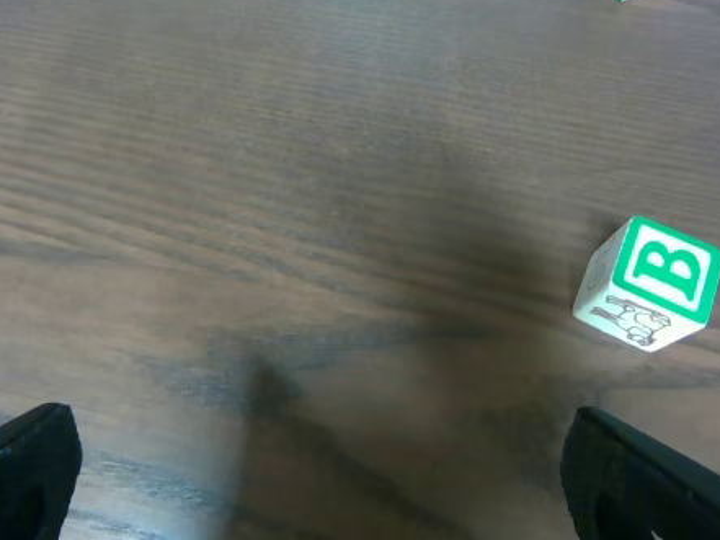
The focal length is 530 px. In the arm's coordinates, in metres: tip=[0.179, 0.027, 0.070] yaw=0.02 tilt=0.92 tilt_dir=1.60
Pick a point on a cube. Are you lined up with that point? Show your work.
Cube: pixel (655, 270)
Where the gripper would land if lowered straight down: (314, 468)
Offset right in the picture ~ 0.108 m
Offset up in the picture ~ 0.056 m
Picture right, in the arm's axes = (cos(yaw), sin(yaw)) = (cos(0.02), sin(0.02)) = (1.000, 0.020)
Picture up, in the arm's axes = (-sin(yaw), cos(yaw)) = (-0.020, 1.000)
Move = offset right * picture right + offset up * picture up = 0.108 * (1.000, 0.020) + 0.056 * (-0.020, 1.000) = (0.107, 0.058) m
New position = tip + move = (0.179, 0.027) + (0.107, 0.058) = (0.286, 0.085) m
Distance to move = sqrt(0.107**2 + 0.058**2) = 0.122 m
Lined up (within 0.02 m)? 0.122 >= 0.02, so no
